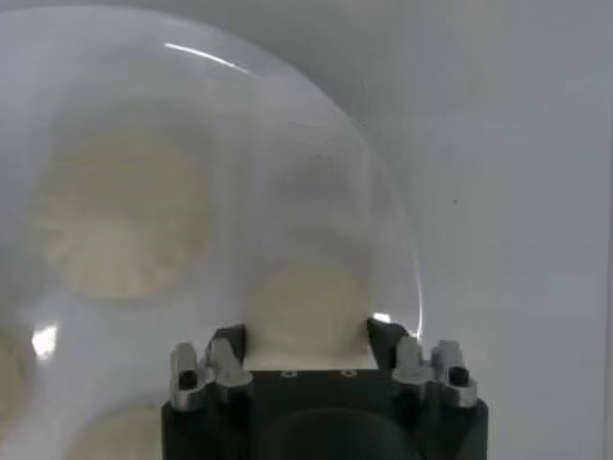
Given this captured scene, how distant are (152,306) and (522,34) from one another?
0.296 metres

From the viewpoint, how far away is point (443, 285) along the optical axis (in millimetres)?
273

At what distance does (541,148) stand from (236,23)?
22.3cm

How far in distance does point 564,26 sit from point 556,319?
0.210 m

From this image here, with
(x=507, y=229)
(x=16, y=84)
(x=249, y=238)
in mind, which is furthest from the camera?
(x=507, y=229)

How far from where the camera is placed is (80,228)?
0.195 meters

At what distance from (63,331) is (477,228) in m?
0.256

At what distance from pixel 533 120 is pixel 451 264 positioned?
119 millimetres

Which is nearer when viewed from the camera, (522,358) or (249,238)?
(249,238)

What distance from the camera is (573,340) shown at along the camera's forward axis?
318mm

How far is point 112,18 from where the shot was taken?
0.182 m

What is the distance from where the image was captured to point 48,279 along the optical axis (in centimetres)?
19.4

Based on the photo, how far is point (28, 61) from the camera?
0.175m

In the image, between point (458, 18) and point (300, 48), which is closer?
point (300, 48)

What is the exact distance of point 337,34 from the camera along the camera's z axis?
24.2cm

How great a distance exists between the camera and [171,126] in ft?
0.672

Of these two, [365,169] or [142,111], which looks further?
[365,169]

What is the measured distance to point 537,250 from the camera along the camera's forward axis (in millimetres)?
300

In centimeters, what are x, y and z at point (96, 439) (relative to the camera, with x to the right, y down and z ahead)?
(-10.9, 10.8, 20.5)

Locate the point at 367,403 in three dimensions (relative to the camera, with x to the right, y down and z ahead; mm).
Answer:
(22, 61, 146)

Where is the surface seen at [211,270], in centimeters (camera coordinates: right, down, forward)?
(-5.2, 2.2, 22.2)

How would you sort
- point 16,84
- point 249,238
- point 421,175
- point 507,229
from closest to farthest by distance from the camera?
point 16,84, point 249,238, point 421,175, point 507,229

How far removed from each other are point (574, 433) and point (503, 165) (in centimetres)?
22.0
